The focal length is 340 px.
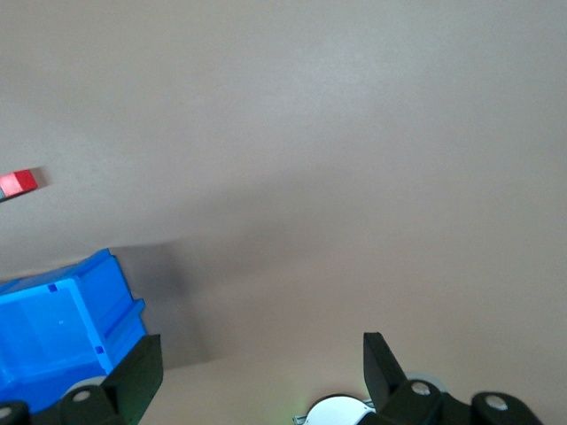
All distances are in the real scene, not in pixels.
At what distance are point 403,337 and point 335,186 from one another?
1.108 ft

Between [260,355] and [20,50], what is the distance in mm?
693

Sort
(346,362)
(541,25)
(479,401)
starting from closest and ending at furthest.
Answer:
(479,401), (541,25), (346,362)

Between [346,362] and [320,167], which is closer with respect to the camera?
[320,167]

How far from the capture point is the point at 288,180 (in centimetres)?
60.8

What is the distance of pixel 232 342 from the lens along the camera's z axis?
689 mm

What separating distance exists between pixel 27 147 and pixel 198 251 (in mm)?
352

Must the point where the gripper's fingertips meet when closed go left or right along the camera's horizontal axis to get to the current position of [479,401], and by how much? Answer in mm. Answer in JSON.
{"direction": "right", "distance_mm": 66}

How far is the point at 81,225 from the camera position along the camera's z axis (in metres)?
0.635

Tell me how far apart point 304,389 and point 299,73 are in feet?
2.030

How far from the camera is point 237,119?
585 millimetres

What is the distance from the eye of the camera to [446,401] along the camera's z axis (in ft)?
0.332

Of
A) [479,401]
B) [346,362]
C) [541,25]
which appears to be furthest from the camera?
[346,362]

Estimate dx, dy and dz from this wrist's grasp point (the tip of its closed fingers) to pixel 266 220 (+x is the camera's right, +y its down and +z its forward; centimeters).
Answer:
(-2.4, -4.7, 46.3)

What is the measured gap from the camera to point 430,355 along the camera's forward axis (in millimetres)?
689

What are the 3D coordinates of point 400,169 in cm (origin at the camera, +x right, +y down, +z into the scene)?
(20.2, -7.8, 60.0)

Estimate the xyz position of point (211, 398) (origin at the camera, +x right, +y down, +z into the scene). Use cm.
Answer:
(-15.8, 39.4, 72.4)

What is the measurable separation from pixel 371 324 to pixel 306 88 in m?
0.460

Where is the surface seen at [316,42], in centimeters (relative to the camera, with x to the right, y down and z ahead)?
(5.1, -27.9, 55.3)

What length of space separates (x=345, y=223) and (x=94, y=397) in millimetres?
551

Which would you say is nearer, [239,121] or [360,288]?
[239,121]

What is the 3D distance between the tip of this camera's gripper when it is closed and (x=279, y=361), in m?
0.587

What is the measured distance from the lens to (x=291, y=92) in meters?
0.573

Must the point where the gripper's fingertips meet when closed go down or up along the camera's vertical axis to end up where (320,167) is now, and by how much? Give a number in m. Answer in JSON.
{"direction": "up", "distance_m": 0.141}

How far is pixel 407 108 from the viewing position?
1.887 ft

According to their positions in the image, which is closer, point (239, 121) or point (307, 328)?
point (239, 121)

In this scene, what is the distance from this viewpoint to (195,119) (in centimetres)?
58.6
